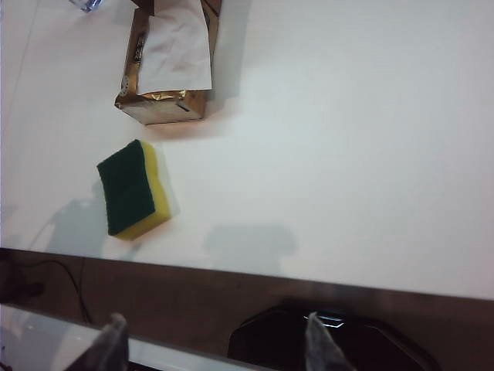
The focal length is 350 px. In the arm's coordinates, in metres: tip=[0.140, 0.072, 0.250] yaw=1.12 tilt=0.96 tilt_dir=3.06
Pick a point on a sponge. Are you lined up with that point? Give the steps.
Sponge: at (133, 189)
Where the gripper would land, going straight down: (426, 307)
Offset right in the picture ~ -0.251 m
Offset up in the picture ~ 0.126 m
Picture right, in the arm's axes = (cos(yaw), sin(yaw)) = (cos(1.12), sin(1.12)) = (0.436, 0.900)
Picture up, in the arm's axes = (-sin(yaw), cos(yaw)) = (-0.900, 0.436)
Move = offset right * picture right + offset up * picture up = -0.251 * (0.436, 0.900) + 0.126 * (-0.900, 0.436) = (-0.223, -0.171) m
New position = tip + move = (0.140, 0.072) + (-0.223, -0.171) = (-0.083, -0.099) m
Length of the move = sqrt((-0.223)**2 + (-0.171)**2) = 0.281 m
Lined up (within 0.02 m)? 0.281 >= 0.02, so no
